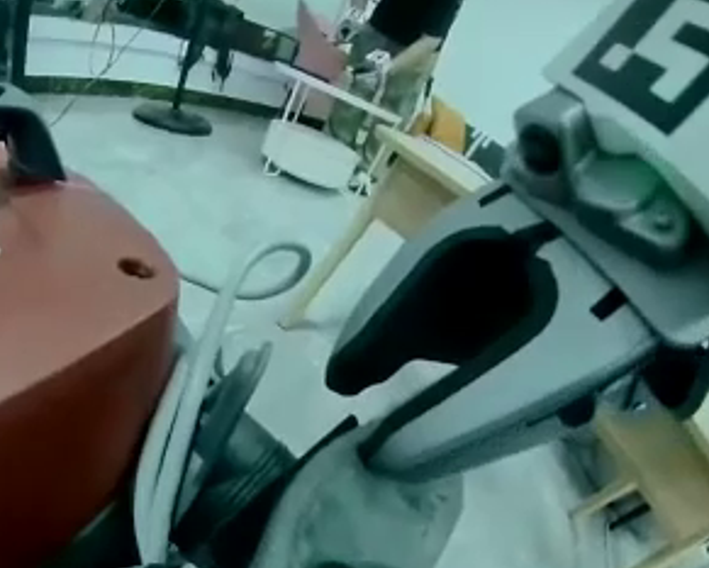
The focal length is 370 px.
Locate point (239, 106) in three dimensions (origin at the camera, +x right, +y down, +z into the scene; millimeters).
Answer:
(-753, -1321, 2584)

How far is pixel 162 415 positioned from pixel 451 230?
137mm

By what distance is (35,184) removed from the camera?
0.11 m

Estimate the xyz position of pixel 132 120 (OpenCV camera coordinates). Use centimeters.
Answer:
(-100.3, -85.6, 158.1)

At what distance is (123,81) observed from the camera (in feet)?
6.02

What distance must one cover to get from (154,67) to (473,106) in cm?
274.6

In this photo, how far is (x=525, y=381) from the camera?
0.10m

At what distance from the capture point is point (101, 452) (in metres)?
0.07

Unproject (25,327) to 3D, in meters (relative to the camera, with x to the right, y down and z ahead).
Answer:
(-0.074, 0.006, 0.062)

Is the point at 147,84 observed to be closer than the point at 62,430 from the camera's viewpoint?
No

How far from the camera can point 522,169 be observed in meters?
0.15

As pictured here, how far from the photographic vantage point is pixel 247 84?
251.7cm

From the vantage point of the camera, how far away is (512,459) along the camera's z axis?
0.92 m

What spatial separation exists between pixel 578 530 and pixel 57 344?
4.081 feet

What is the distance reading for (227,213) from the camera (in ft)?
3.90

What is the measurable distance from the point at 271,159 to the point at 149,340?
1.76 m

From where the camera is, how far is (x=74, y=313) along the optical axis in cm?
7.4

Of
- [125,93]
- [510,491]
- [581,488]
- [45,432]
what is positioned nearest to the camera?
[45,432]

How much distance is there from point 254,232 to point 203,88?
1.74 meters

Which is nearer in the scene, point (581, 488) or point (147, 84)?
point (581, 488)

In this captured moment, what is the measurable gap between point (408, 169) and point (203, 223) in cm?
68.3

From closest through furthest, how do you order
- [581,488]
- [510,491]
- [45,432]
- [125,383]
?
[45,432] < [125,383] < [510,491] < [581,488]

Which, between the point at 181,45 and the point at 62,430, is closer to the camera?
the point at 62,430
